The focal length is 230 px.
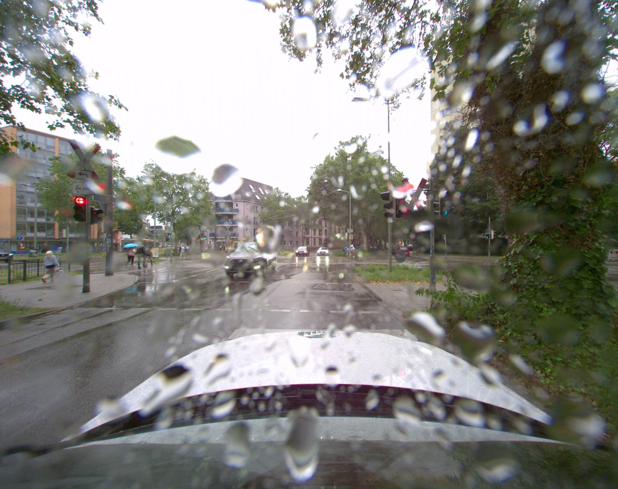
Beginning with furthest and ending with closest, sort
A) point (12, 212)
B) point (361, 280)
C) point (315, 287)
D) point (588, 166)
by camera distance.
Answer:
point (12, 212) → point (588, 166) → point (361, 280) → point (315, 287)

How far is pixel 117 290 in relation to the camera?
8.11 meters

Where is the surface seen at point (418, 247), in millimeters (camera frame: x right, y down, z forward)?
(20564, 877, 45332)

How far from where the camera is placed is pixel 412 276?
9.64 m

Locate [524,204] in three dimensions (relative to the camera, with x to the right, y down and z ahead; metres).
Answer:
(24.43, -4.46, 26.77)

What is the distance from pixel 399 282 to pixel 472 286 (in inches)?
178

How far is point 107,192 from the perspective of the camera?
316 inches

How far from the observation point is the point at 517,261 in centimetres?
2231

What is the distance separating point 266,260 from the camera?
37.7ft

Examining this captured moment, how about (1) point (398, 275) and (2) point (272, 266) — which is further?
(2) point (272, 266)

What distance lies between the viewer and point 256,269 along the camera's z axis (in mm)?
10872

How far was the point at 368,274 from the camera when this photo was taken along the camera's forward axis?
10.4m

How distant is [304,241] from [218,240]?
24023 millimetres

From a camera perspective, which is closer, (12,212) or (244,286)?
(244,286)

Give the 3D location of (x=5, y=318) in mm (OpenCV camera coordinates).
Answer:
(-6270, 1510, 4710)

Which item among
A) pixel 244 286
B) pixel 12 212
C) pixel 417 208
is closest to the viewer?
pixel 417 208

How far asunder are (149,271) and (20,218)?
1895 inches

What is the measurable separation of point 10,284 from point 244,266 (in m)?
9.89

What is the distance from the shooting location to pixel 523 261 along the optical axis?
72.6 feet

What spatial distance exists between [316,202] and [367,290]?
101 feet

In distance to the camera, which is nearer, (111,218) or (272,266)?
(111,218)

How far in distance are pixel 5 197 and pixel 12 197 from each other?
3.76 m

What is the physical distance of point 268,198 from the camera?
5491cm
